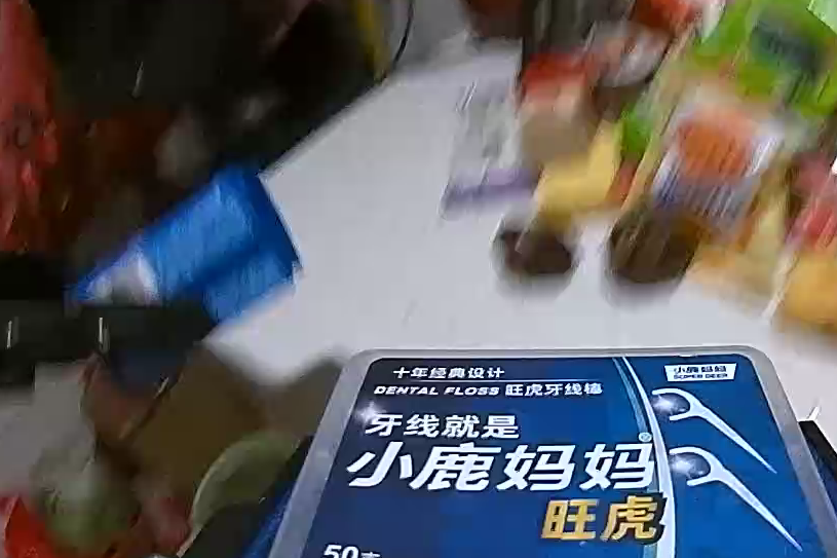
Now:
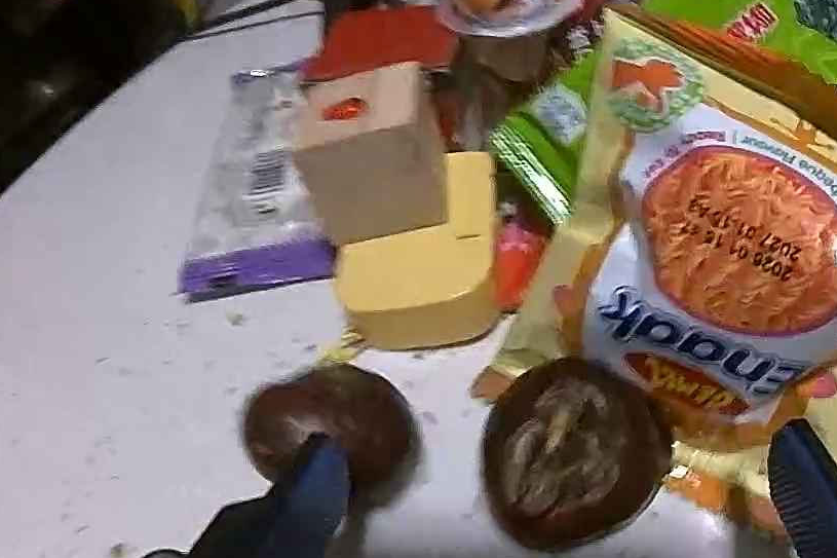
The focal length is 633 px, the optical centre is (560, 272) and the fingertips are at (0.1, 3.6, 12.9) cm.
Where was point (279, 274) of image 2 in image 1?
[504, 187]
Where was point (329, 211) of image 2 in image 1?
[534, 153]
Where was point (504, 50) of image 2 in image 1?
[627, 74]
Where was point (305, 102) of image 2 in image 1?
[520, 98]
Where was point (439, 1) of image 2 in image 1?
[590, 48]
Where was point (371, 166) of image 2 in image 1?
[558, 130]
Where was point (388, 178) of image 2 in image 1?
[567, 134]
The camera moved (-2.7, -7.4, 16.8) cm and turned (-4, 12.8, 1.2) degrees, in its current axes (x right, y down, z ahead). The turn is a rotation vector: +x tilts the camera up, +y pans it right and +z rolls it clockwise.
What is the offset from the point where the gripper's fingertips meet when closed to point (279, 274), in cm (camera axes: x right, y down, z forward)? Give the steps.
Same point in image 1: (504, 187)
Lens distortion: large, but it has little effect on this depth
With the camera's turn undone = (504, 187) rotated by (4, -12.8, -1.2) degrees = (352, 139)
Parallax in y = 139 - 274 = -135 px
Pixels from centre = 139 - 272 = -133 px
Depth = (focal length * move down - pixels from centre * move ahead) / parallax = (633 * (-7.4) - (-133) * 16.8) / (-135) = (-4684.2 - (-2234.4)) / (-135) = -2449.8 / (-135) = 18.1 cm
Right of the camera ~ -8.6 cm
Down from the camera ~ 0.1 cm
Offset = (right, down, depth) - fingertips = (-8.6, 0.1, 18.1) - (0.1, 3.6, 12.9) = (-8.7, -3.5, 5.2) cm
If I closed now, would that point be between the fingertips? no
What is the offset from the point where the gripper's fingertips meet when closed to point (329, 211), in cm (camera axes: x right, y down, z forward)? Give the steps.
Same point in image 1: (534, 153)
Lens distortion: small
With the camera's turn undone = (534, 153) rotated by (4, -12.8, -1.2) degrees = (384, 103)
Parallax in y = 103 - 211 = -108 px
Pixels from centre = 103 - 272 = -169 px
Depth = (focal length * move down - pixels from centre * move ahead) / parallax = (633 * (-7.4) - (-169) * 16.8) / (-108) = (-4684.2 - (-2839.2)) / (-108) = -1845 / (-108) = 17.1 cm
Right of the camera ~ -6.6 cm
Down from the camera ~ -1.7 cm
Offset = (right, down, depth) - fingertips = (-6.6, -1.7, 17.1) - (0.1, 3.6, 12.9) = (-6.7, -5.3, 4.2) cm
If I closed now, would that point be between the fingertips? no
